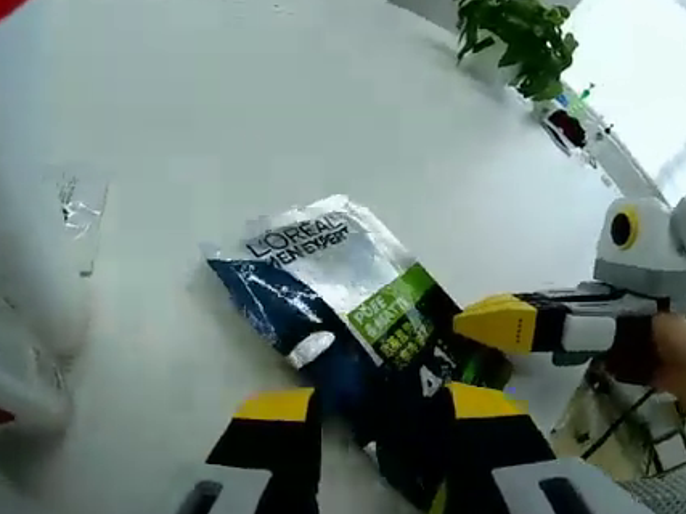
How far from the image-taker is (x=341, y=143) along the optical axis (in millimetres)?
257

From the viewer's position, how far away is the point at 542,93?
714 mm

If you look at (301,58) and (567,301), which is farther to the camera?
(301,58)

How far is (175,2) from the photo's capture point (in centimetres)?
28.9

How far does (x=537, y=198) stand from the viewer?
0.42 metres

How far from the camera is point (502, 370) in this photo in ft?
0.62

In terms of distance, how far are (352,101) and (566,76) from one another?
88.08 inches

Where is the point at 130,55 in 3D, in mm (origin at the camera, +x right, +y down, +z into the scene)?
(-183, -159, 203)

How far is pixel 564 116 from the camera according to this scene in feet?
3.42

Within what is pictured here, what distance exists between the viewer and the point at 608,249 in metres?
0.19

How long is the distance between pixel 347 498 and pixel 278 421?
2.62 inches

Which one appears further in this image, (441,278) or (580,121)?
(580,121)

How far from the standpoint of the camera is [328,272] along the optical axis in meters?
0.17

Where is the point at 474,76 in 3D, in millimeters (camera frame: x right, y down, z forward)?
(326, -457, 725)

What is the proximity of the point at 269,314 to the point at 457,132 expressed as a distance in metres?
0.36

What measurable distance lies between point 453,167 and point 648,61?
223.1 centimetres

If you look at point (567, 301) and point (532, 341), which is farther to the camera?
point (567, 301)
